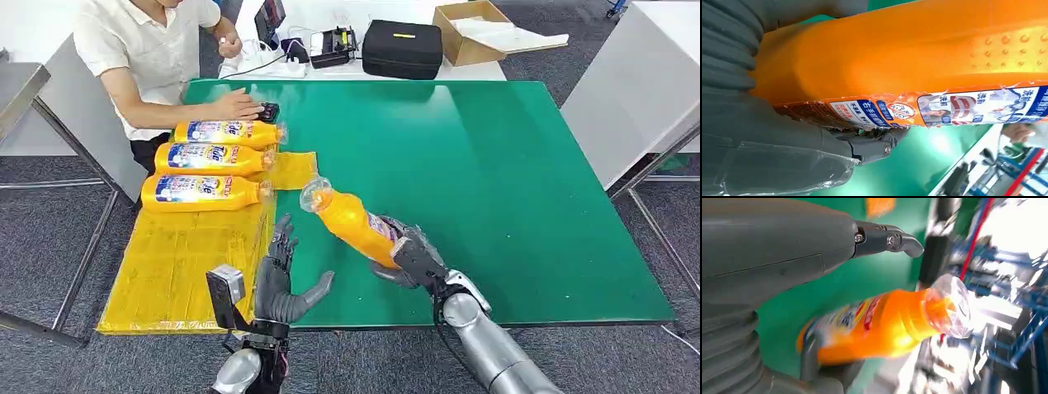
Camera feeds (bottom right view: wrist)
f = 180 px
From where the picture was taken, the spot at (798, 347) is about 0.352 metres away.
